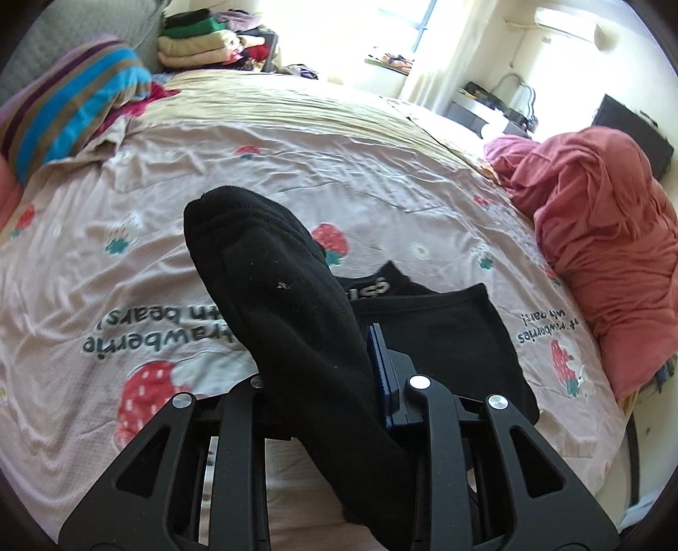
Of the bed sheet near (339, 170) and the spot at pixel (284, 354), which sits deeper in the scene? Farther: the bed sheet near (339, 170)
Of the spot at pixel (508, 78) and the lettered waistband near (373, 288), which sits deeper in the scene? Farther: the spot at pixel (508, 78)
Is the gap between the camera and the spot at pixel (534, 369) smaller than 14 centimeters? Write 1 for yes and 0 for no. 0
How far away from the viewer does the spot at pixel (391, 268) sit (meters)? I'd say 0.321 meters.
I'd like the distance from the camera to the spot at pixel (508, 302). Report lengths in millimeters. 370 millimeters, roughly.
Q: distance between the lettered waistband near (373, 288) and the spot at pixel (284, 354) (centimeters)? Roughly 22.9 centimeters.
